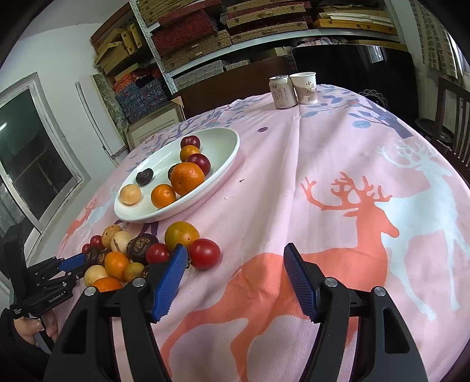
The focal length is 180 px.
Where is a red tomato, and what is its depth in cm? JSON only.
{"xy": [204, 253], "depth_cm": 15.0}
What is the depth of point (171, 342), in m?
0.104
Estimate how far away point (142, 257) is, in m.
0.182
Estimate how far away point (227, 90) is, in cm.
109.5
